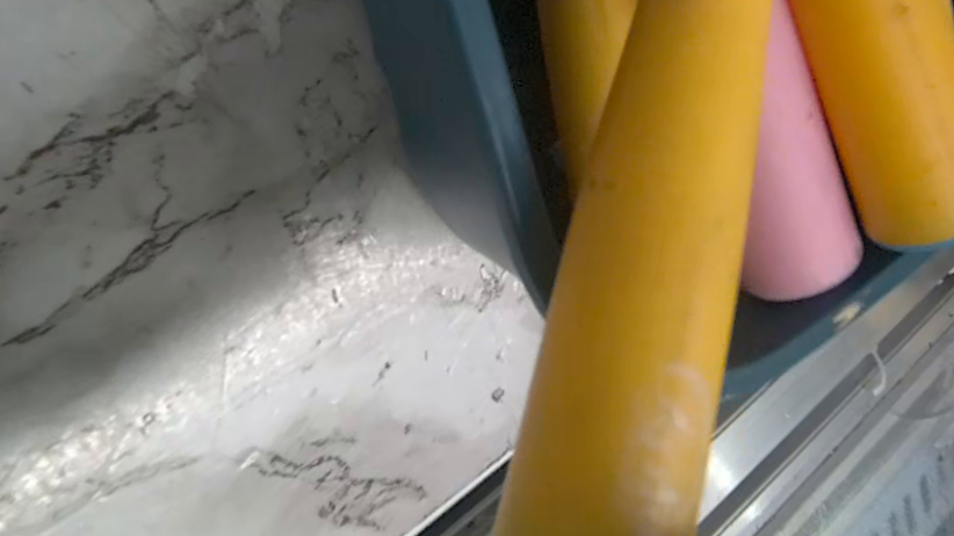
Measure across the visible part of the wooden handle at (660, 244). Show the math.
Actual size ≈ 2.0 cm
Endpoints: (570, 227), (740, 259)
Size in the image = √((740 - 570)² + (259 - 227)²) = 173 px
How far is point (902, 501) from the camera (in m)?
0.284
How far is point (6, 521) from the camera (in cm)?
13.4
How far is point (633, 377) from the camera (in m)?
0.081
